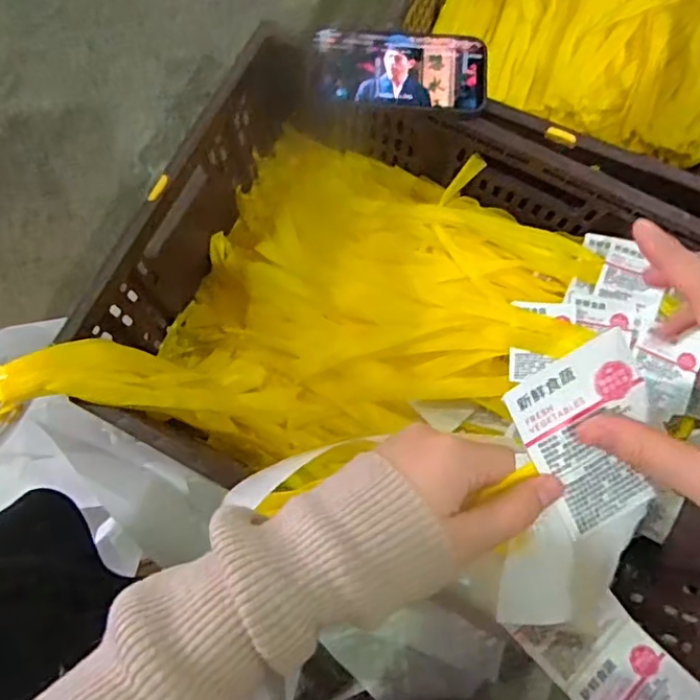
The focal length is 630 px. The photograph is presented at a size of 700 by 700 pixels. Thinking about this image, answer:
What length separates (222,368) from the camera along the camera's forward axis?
0.72m

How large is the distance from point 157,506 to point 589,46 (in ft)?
2.46

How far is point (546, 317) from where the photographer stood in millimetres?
599

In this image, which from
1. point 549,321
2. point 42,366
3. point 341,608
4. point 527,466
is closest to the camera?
point 341,608

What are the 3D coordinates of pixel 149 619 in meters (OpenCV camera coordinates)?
(-0.074, 0.100, 0.235)

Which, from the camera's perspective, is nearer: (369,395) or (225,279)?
(369,395)

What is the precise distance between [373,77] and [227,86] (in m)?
0.14

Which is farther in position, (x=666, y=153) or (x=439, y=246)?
(x=666, y=153)

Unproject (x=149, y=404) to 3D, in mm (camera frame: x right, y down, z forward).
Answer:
(-168, 46, 532)

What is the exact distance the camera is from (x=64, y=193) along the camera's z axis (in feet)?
2.71

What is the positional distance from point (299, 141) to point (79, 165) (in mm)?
314

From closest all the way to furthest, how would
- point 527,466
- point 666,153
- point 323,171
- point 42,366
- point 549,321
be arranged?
point 527,466 < point 42,366 < point 549,321 < point 323,171 < point 666,153

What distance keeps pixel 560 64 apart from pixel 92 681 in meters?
0.85

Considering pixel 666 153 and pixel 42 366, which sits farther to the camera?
pixel 666 153

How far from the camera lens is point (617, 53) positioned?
80.9cm

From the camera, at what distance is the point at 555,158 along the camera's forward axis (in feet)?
1.91

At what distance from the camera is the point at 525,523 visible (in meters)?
0.27

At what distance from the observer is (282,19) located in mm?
886

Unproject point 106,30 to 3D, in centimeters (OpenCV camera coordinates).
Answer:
(-34.2, -44.7, 88.6)

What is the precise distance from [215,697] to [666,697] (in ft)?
0.96

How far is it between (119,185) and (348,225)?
349mm

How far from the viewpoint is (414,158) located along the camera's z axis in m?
0.67

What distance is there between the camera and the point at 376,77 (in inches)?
22.69
